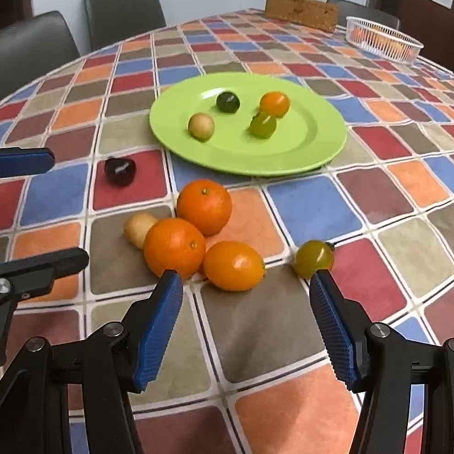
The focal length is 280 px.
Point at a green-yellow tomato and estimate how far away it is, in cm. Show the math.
Pixel: (313, 259)
Edges: (292, 268), (333, 248)
Apparent size = √((333 − 292)² + (268 − 248)²) = 46 px
Physical size ≈ 3.1 cm
Depth = focal length × physical size / apparent size = 280 × 3.1 / 46 = 18.9 cm
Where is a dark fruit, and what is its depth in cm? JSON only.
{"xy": [120, 171], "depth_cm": 22.0}
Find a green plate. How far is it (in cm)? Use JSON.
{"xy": [306, 154], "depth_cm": 26.2}
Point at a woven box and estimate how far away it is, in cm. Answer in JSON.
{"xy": [301, 8], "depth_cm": 77.6}
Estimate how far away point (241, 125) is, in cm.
30.5
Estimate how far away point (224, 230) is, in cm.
21.1
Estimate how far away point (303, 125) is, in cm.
31.6
